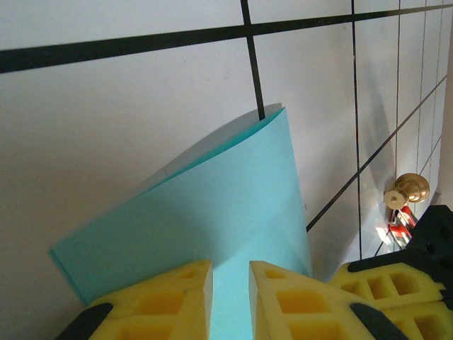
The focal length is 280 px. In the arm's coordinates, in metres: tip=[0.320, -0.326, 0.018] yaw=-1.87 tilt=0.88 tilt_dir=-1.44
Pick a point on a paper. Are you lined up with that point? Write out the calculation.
Paper: at (228, 209)
Where the gripper would land if lowered straight down: (212, 266)
Error right in the picture ≈ 0.009 m
Error up in the picture ≈ 0.019 m
Picture right, in the arm's axes = (cos(yaw), sin(yaw)) = (cos(-1.87), sin(-1.87)) = (-0.295, -0.956)
Picture up, in the arm's axes = (-sin(yaw), cos(yaw)) = (0.956, -0.295)
Move = error right × picture right + error up × picture up = 0.009 × (-0.295, -0.956) + 0.019 × (0.956, -0.295) = (0.016, -0.014) m
New position = tip + move = (0.320, -0.326) + (0.016, -0.014) = (0.336, -0.340) m
Distance to move = √(0.016² + (-0.014)²) = 0.021 m
Lined up (within 0.02 m)? 0.021 ≥ 0.02, so no
